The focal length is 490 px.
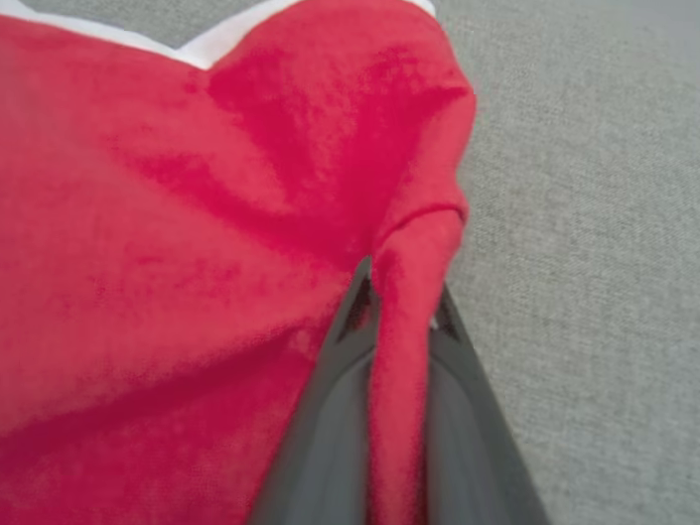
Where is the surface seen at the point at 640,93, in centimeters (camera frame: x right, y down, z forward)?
(11.9, -6.9, 18.9)

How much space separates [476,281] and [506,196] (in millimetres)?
34

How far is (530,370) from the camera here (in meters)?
0.127

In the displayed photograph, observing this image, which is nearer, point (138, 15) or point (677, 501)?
point (677, 501)

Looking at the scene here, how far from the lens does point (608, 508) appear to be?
115 millimetres

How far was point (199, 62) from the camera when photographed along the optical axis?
0.507 ft

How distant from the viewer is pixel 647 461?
4.74 inches

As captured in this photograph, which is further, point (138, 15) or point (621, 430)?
point (138, 15)

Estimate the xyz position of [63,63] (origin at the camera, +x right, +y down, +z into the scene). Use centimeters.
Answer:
(-8.8, -6.1, 14.9)

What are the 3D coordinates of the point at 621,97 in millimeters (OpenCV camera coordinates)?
(109, -66, 186)

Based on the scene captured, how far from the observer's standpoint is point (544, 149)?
6.52 inches

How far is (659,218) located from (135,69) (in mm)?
176

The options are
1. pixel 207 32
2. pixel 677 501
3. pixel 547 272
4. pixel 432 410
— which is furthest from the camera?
pixel 207 32

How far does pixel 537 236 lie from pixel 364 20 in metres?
0.081

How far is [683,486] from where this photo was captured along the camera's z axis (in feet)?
0.389

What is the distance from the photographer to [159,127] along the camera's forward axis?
136 mm

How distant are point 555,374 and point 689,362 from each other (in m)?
0.042

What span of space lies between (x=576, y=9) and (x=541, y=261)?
0.498ft

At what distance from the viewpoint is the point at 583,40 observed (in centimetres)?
20.5

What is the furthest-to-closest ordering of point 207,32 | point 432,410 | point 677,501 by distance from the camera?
1. point 207,32
2. point 677,501
3. point 432,410

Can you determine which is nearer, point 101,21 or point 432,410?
point 432,410

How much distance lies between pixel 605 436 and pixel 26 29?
205mm

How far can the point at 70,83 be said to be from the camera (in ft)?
0.476
